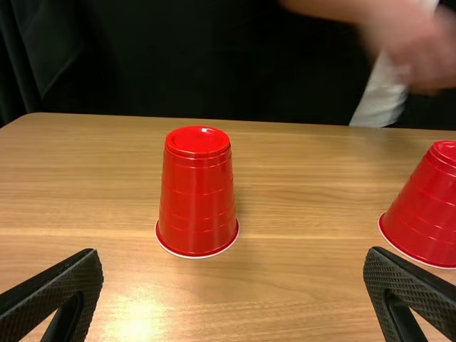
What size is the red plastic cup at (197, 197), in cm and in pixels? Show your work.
Actual size ≈ 13.5 cm
Endpoints: (197, 126), (197, 257)
Size in pixels = 257 − 126 = 131 px
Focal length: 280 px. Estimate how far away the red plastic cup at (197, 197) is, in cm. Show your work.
Depth = focal length × actual size / size in pixels = 280 × 13.5 / 131 = 28.9 cm
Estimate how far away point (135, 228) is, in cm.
31.7
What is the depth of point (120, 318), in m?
0.23
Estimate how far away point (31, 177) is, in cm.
38.7
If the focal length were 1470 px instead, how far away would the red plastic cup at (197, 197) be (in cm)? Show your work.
Depth = focal length × actual size / size in pixels = 1470 × 13.5 / 131 = 151.5 cm
